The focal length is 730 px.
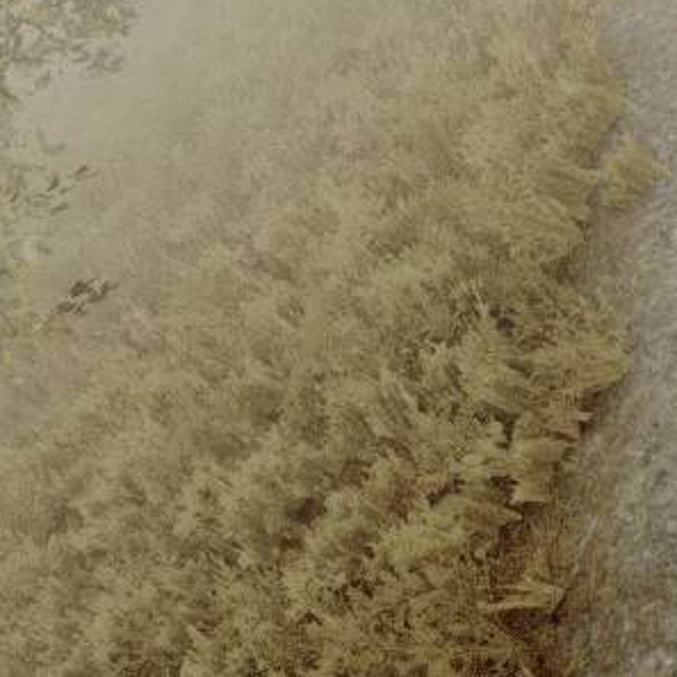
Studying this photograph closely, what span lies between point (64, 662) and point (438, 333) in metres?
3.05

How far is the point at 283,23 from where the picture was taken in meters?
8.96

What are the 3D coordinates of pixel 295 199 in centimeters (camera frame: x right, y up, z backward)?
(-33, 116, -684)

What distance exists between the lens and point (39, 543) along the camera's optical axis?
5771 mm

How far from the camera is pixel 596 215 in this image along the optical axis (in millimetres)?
4266

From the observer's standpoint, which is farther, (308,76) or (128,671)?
(308,76)

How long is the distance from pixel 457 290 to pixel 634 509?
6.84 feet

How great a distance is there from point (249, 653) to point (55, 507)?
2.98 m

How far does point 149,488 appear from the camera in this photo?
481 cm

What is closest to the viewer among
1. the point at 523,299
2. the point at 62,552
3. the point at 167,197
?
the point at 523,299

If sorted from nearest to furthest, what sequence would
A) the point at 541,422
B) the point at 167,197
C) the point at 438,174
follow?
the point at 541,422, the point at 438,174, the point at 167,197

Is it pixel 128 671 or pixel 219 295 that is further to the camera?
pixel 219 295

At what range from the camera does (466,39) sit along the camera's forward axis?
693cm

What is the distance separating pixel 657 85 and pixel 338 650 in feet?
12.2

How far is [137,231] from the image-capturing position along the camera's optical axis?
27.9ft

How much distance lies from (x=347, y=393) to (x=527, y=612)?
5.91 ft

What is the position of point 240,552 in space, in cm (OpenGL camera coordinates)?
(-55, -124, -415)

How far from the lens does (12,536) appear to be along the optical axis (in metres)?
5.41

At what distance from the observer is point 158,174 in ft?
27.4

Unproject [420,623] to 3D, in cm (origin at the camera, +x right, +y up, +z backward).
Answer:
(31, -110, -265)

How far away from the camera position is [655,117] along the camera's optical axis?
13.9 ft

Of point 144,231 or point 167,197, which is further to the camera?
point 167,197

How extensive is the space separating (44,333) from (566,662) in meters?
4.28
